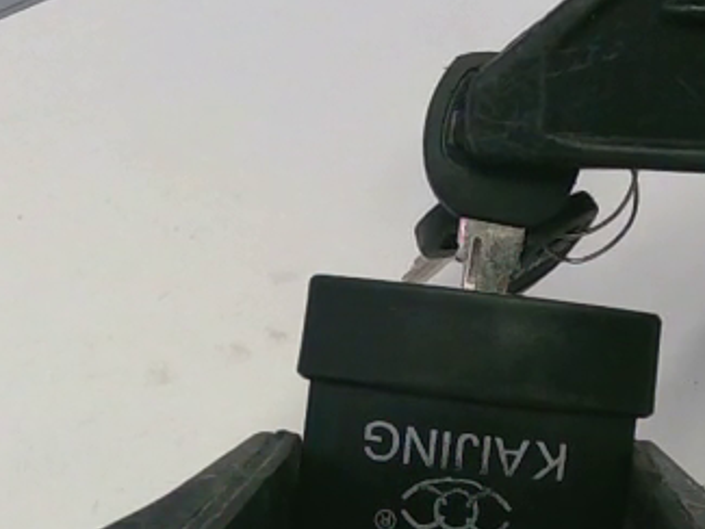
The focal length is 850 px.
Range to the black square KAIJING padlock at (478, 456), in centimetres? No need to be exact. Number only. 13
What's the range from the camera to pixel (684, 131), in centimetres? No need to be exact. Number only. 13
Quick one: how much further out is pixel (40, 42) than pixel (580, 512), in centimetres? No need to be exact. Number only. 36
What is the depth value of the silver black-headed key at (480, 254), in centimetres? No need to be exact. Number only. 14
